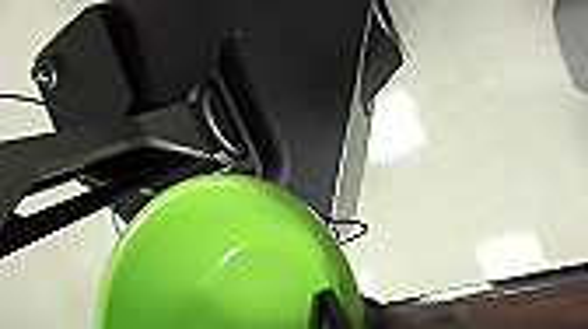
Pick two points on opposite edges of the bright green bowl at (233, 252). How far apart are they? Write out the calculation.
Actual span ≈ 12.5 cm
Edge pixels: (113, 252), (341, 252)
Apparent span = 341 - 113 = 228 px
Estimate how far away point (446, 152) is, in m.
0.711
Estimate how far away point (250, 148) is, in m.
0.447
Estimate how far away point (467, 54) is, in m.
0.653
